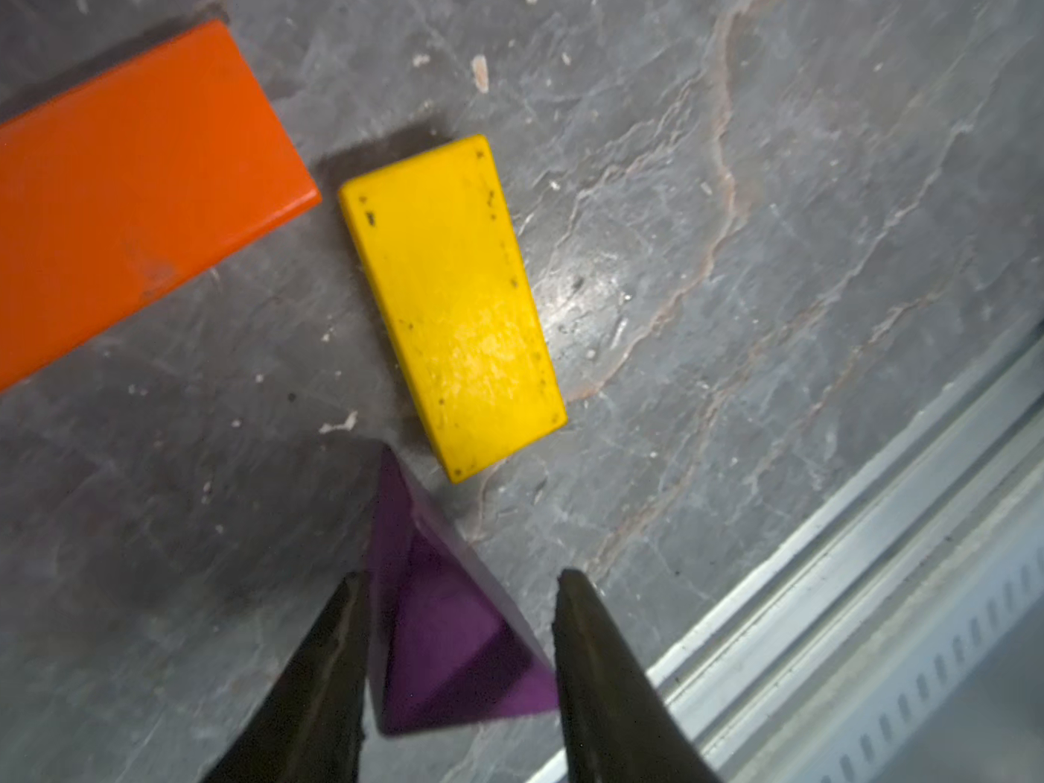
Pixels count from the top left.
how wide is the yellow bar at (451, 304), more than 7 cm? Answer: No
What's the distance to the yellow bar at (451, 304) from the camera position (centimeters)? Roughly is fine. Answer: 9 cm.
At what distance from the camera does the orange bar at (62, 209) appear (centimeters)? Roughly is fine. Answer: The camera is 7 cm from the orange bar at (62, 209).
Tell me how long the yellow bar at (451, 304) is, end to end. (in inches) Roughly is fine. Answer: Estimated 2 in.
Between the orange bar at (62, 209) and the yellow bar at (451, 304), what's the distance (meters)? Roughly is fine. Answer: Estimated: 0.06 m.
